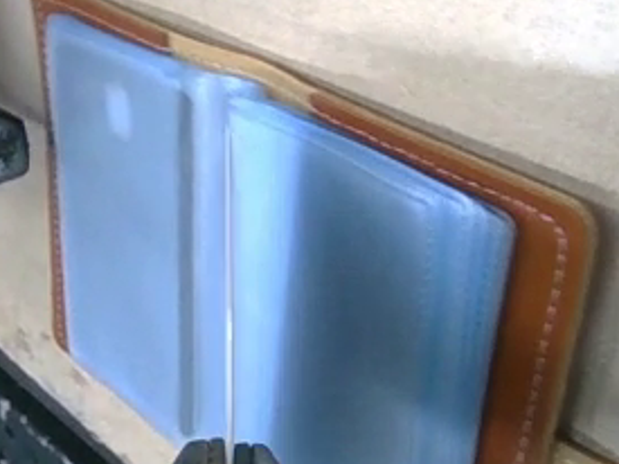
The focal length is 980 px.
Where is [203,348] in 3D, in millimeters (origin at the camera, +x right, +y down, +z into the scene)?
(-24, 26, 214)

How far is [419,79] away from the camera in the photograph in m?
0.16

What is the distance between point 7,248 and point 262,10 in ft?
0.51

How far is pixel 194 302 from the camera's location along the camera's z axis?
0.697 feet

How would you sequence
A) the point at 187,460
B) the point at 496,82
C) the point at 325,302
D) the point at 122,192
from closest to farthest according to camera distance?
the point at 187,460 → the point at 496,82 → the point at 325,302 → the point at 122,192

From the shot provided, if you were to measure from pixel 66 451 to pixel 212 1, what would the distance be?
0.597ft

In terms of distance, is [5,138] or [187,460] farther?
[5,138]

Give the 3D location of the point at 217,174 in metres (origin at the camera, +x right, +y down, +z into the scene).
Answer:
(-0.019, -0.011, 0.194)

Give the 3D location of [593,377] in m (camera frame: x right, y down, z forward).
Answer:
(0.043, 0.022, 0.151)

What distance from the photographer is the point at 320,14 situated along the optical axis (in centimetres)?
17.2

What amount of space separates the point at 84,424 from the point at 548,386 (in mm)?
191

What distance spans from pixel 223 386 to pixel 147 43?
75 mm

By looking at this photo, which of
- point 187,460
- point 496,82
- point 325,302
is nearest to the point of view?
point 187,460

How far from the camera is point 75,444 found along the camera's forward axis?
0.32 metres

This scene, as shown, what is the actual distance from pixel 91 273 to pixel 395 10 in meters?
0.12

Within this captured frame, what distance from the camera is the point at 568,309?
0.14 m

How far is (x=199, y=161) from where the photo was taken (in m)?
0.20

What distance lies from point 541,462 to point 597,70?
0.06 m

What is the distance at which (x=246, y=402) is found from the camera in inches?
8.10

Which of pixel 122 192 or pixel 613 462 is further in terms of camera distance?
pixel 122 192

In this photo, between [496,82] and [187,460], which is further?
[496,82]

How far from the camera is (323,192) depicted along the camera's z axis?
0.551 ft

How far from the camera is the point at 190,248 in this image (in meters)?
0.21
